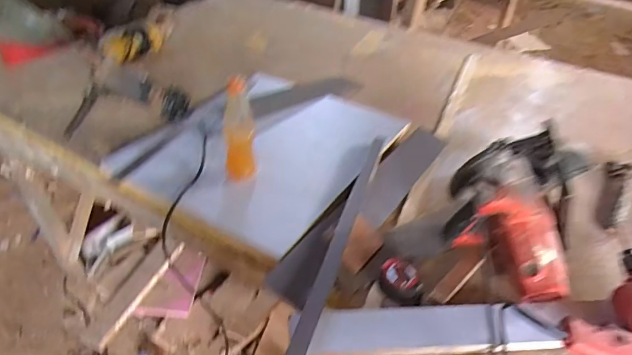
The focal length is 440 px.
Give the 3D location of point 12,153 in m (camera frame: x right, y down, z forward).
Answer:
(-0.850, -0.066, 1.199)

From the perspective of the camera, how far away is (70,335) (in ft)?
4.903

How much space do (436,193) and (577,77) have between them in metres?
0.779

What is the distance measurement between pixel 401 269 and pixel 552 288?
0.215 m

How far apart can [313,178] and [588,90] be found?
89.5cm

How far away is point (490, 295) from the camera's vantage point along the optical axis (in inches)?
27.59

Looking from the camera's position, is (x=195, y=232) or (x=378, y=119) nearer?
(x=195, y=232)

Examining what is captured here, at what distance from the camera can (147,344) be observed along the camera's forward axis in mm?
1483

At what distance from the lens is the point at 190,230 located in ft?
2.717

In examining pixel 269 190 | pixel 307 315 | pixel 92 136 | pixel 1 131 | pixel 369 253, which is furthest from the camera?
pixel 1 131

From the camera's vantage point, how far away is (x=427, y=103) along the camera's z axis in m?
1.210

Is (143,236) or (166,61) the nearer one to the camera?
(166,61)

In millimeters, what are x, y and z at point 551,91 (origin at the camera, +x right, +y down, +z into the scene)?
(662, -239, 1292)

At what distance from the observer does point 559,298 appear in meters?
0.645

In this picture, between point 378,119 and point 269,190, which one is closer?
point 269,190

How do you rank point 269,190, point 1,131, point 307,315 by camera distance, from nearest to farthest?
point 307,315
point 269,190
point 1,131

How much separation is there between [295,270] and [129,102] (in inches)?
24.76

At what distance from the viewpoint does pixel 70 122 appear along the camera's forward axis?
1.049m

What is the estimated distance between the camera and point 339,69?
1405 millimetres

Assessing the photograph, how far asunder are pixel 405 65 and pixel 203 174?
0.820 meters

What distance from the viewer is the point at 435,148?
102.3 cm

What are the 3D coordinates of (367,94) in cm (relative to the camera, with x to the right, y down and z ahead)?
(13.6, -22.2, 121.9)

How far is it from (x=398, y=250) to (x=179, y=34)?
1143mm
